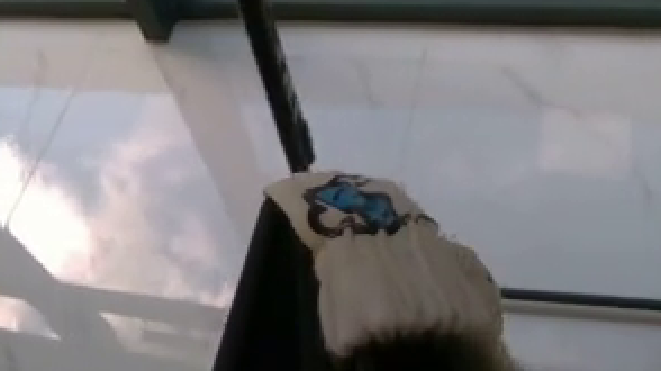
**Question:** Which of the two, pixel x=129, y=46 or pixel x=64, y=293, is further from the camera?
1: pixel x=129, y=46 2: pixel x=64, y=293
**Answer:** 1: pixel x=129, y=46

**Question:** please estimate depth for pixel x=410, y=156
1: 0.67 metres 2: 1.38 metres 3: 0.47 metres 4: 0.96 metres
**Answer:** 2: 1.38 metres

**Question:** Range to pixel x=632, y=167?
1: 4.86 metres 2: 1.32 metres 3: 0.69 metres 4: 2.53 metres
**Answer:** 2: 1.32 metres

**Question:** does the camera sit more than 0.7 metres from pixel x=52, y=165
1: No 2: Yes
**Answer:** 2: Yes

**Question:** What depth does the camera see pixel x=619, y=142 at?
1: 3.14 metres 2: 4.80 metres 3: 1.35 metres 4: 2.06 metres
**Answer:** 3: 1.35 metres

